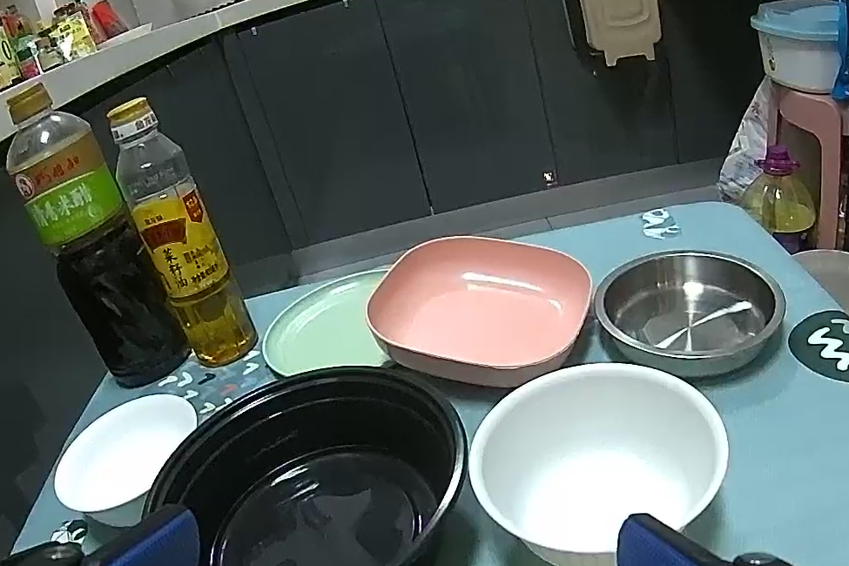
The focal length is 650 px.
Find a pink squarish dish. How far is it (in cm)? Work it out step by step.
Position in the image: (472, 310)
Opposite edges: (376, 289), (580, 330)
Span in the image = √((580 - 376)² + (330 - 289)²) = 208 px
Physical span ≈ 13.1 cm
Distance = focal length × physical span / span in the image = 650 × 13.1 / 208 = 40.9 cm
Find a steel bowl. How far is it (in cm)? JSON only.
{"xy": [661, 306], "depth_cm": 39.2}
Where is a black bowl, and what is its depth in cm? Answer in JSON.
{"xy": [317, 490], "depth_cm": 33.8}
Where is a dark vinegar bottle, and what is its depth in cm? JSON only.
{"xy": [70, 196], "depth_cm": 39.4}
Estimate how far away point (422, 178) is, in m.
1.520
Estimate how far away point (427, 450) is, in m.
0.315
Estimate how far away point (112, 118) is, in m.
0.379
